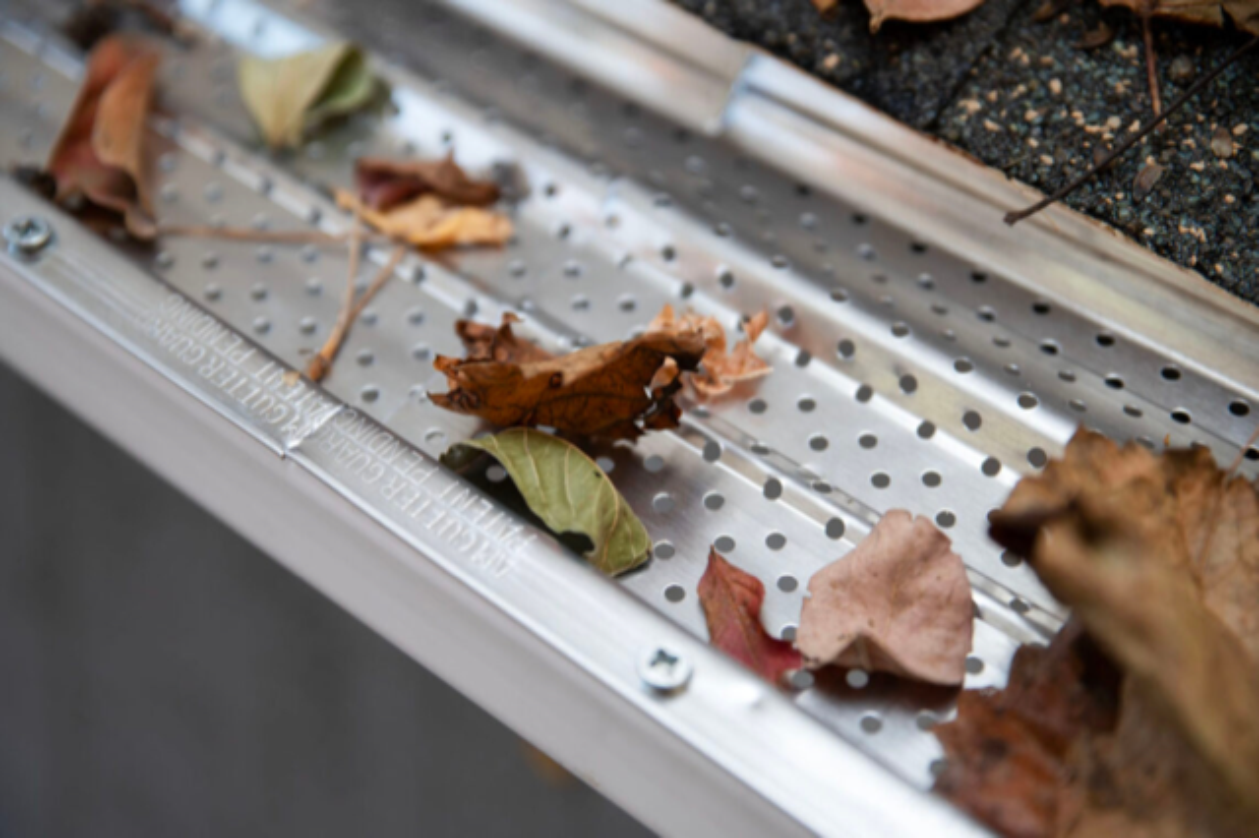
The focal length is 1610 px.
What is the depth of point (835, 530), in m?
0.29
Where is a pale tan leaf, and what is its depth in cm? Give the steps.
Location: (892, 604)
Edges: (797, 634), (968, 583)
Span in pixels = sqrt((968 - 797)^2 + (634 - 583)^2) = 178 px
True span: about 3.0 cm
Depth = focal length * true span / span in pixels = 1610 * 3.0 / 178 = 27.1 cm
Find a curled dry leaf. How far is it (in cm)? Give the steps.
Location: (579, 386)
Edges: (431, 398), (697, 364)
Span in pixels = sqrt((697 - 431)^2 + (398 - 364)^2) = 268 px
True span: about 4.8 cm
Depth = focal length * true span / span in pixels = 1610 * 4.8 / 268 = 28.8 cm
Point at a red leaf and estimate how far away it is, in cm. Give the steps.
Location: (742, 620)
Edges: (709, 553), (779, 681)
Span in pixels = sqrt((779 - 709)^2 + (681 - 553)^2) = 146 px
True span: about 2.5 cm
Depth = focal length * true span / span in pixels = 1610 * 2.5 / 146 = 27.6 cm
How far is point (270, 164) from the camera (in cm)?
35.8
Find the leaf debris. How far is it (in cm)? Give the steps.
Location: (569, 494)
Edges: (494, 435), (646, 559)
Span in pixels = sqrt((646 - 494)^2 + (559 - 435)^2) = 196 px
True span: about 3.5 cm
Depth = focal length * true span / span in pixels = 1610 * 3.5 / 196 = 28.8 cm
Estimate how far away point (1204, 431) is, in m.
0.30
